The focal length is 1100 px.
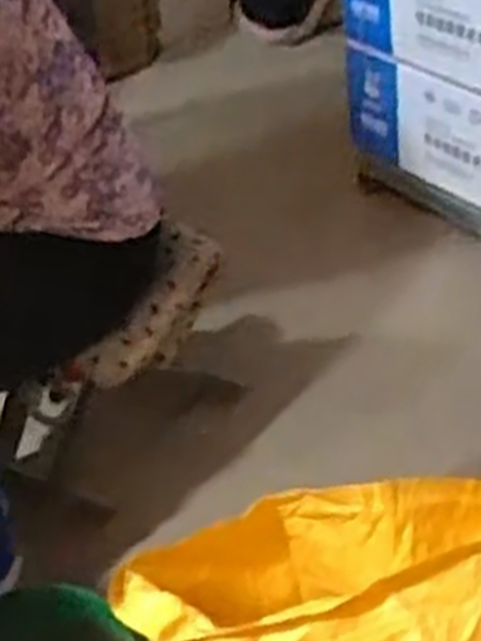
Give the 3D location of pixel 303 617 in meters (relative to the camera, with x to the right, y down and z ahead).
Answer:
(0.040, 0.188, 0.682)

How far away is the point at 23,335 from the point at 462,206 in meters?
0.877

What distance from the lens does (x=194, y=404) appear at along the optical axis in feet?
4.957

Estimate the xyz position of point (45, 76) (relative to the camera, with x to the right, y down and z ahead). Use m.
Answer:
(-0.183, -0.226, 1.105)

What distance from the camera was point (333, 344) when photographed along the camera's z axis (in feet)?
5.591

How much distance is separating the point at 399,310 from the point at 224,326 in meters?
0.280

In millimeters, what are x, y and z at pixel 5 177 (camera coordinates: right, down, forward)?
(-220, -131, 1083)

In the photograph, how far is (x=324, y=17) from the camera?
2733mm

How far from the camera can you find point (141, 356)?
1237 millimetres

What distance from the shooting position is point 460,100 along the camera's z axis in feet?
5.504

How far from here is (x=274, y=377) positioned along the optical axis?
5.193 feet

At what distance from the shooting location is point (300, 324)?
1.736m

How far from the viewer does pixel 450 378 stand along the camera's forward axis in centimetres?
157.9

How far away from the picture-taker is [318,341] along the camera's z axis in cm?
172.6
